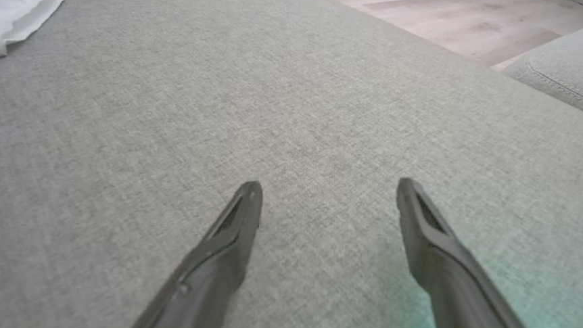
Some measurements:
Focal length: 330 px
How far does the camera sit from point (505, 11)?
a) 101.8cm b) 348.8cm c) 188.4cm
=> c
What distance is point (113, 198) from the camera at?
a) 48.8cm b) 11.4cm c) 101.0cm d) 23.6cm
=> b
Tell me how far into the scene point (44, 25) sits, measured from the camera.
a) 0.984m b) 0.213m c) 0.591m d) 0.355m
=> b
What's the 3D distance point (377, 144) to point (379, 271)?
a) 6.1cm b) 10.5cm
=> a
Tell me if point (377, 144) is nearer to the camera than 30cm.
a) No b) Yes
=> b
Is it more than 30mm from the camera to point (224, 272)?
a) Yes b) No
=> a
